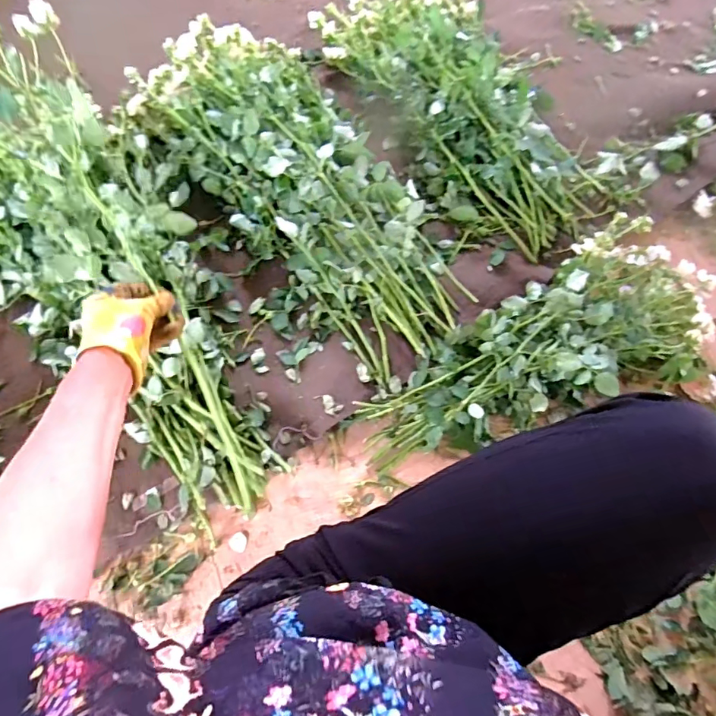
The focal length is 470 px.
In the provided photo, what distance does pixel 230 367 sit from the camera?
2.252 feet

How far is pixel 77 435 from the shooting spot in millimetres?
359

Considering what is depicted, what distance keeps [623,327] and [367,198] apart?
417 mm

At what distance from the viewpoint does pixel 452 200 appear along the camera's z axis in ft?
2.63

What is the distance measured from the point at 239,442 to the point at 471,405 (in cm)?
31.1

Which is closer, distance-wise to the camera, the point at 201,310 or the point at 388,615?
the point at 388,615

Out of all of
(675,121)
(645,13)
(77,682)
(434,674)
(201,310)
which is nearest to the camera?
(77,682)

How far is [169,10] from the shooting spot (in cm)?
97.4

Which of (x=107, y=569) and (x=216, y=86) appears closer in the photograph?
(x=107, y=569)

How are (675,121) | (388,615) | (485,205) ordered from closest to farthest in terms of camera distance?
1. (388,615)
2. (485,205)
3. (675,121)

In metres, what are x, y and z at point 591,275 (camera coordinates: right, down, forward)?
(0.349, -0.124, 0.726)

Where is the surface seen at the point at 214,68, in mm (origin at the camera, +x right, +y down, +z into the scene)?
(-232, -466, 761)

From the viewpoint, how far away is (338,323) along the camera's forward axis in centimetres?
71.2

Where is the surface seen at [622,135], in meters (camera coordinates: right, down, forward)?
(0.477, -0.402, 0.884)

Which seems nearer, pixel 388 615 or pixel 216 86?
pixel 388 615

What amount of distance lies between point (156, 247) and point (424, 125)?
1.591 feet

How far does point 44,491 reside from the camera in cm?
31.8

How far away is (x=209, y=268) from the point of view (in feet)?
2.41

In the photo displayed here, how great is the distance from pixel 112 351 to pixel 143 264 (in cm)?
27.0

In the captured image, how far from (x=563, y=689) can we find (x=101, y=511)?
0.59m

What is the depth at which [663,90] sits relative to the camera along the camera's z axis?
3.016ft

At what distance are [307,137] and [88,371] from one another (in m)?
0.52

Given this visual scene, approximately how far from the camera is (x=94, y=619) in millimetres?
212
